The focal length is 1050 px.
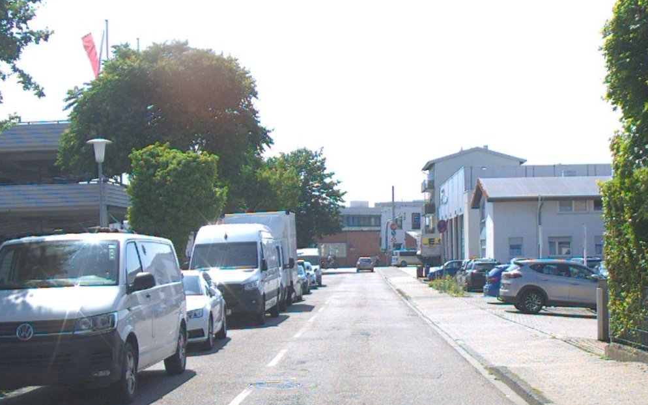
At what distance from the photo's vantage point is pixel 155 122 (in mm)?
49771

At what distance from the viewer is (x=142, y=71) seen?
49.3 meters

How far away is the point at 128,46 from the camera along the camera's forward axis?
51918 mm

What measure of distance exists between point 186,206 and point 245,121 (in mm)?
14355

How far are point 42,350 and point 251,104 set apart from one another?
139 feet

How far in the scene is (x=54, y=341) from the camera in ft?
37.3

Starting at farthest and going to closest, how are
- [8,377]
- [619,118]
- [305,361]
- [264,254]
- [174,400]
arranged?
[264,254], [305,361], [619,118], [174,400], [8,377]

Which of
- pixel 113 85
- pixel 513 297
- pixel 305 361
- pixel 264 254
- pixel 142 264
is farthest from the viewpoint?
pixel 113 85

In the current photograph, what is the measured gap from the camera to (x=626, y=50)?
1402cm

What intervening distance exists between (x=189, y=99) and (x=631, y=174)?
3863 cm

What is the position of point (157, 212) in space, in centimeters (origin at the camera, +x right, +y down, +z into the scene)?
(-598, 36, 3838)

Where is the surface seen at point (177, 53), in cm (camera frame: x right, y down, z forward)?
(-698, -679, 5130)

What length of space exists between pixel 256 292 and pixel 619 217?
12673 millimetres

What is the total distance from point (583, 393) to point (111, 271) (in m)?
6.09

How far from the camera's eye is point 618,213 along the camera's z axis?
15.7 metres

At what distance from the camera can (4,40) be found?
15.1 meters

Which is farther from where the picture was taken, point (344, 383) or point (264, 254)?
point (264, 254)

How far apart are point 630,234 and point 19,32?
29.7 feet

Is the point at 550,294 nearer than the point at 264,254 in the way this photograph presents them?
No

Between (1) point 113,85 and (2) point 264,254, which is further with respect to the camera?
(1) point 113,85

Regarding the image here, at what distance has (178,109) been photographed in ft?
161

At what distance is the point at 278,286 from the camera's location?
31353 mm

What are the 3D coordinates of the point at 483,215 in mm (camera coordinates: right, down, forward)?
(11822, 894, 77617)
